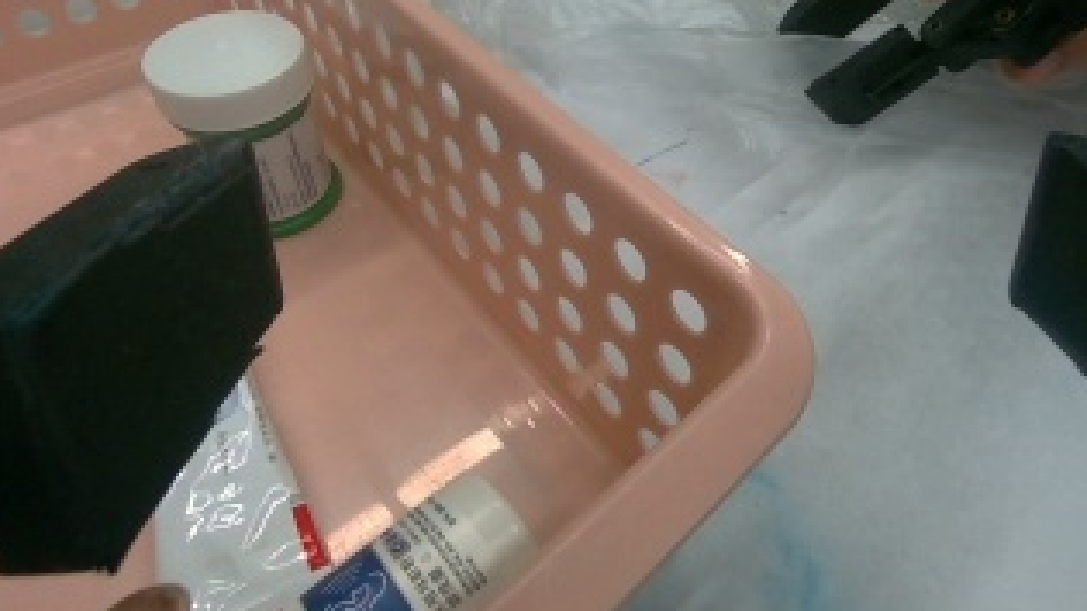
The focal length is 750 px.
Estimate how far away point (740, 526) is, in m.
0.169
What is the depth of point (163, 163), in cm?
7.4
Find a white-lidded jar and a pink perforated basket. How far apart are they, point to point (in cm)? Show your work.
White-lidded jar: pixel (229, 63), depth ≈ 19.3 cm
Pink perforated basket: pixel (529, 319), depth ≈ 18.4 cm
Difference across the image ≈ 10.2 cm
Depth difference = 19.3 - 18.4 = 0.9 cm
Distance = sqrt(difference across the image^2 + depth difference^2) = sqrt(10.2^2 + 0.9^2) = 10.2 cm
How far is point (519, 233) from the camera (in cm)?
16.9
